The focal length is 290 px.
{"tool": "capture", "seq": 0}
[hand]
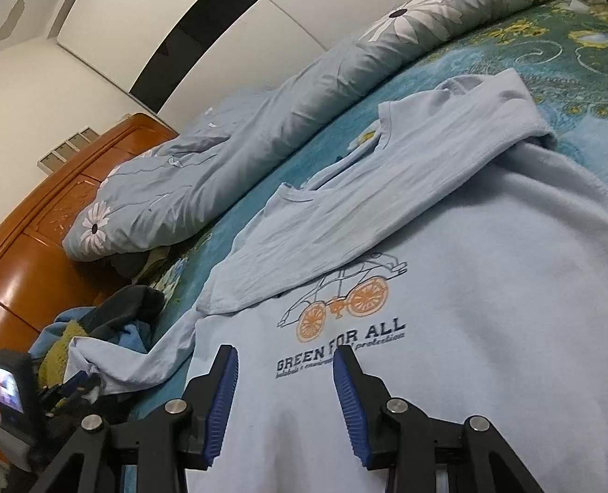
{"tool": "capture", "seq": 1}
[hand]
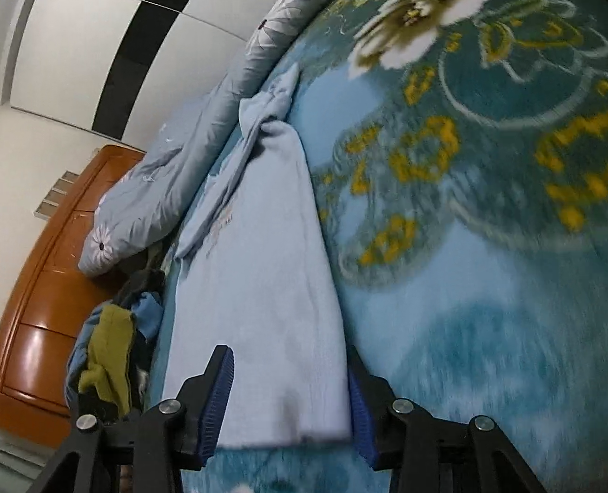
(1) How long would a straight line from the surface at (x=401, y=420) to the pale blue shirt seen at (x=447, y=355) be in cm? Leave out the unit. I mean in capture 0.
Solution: 4.4
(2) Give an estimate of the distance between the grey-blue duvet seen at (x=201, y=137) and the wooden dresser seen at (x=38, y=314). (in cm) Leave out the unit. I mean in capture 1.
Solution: 91.6
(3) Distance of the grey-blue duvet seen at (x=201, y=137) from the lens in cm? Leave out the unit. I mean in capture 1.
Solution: 70.2
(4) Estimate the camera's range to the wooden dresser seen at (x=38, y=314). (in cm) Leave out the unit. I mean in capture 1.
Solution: 72.0
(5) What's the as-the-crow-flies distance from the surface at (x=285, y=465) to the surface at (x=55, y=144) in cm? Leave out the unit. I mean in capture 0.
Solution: 164.3
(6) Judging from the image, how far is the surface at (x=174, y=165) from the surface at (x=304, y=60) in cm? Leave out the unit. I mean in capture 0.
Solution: 111.8
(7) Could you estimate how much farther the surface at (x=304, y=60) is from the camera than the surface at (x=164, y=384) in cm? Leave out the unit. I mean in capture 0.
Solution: 111.9
